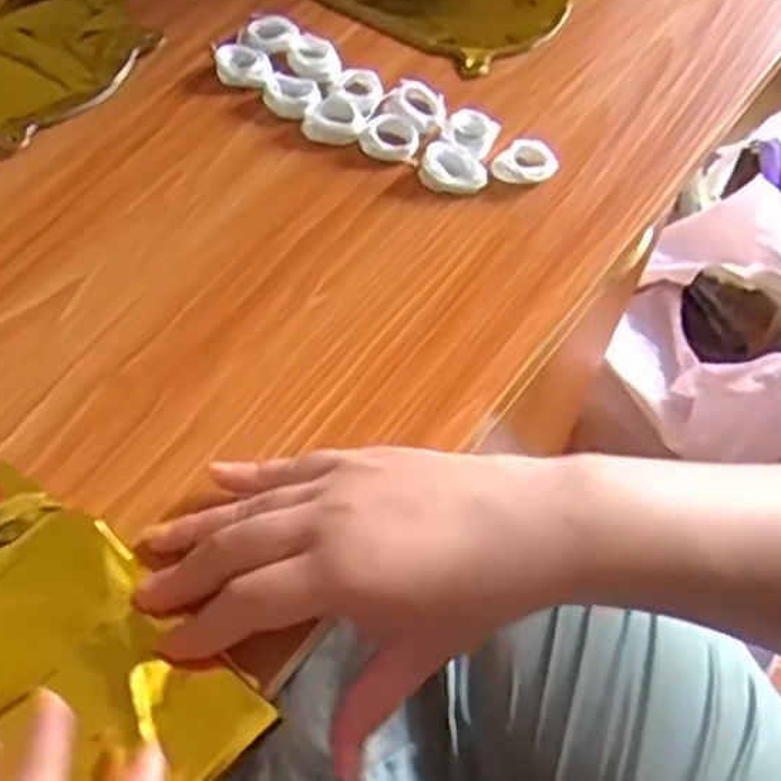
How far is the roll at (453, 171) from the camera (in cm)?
51.0
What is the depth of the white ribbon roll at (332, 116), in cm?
53.1
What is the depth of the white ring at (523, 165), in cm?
51.1
